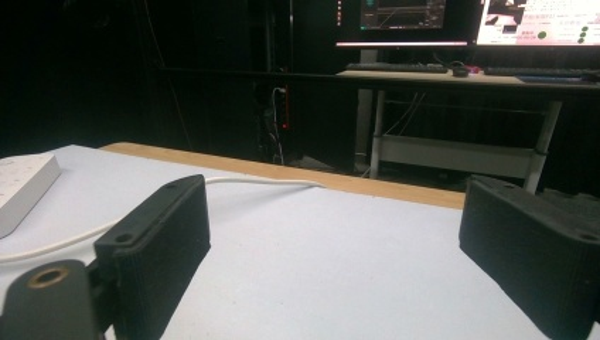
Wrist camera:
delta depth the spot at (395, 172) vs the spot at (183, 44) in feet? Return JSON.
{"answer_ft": 2.4}
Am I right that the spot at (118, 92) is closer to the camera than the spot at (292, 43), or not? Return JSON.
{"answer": true}
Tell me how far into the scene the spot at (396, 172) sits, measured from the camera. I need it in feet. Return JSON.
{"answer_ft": 7.1}
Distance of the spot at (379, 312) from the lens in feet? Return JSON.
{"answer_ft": 0.8}
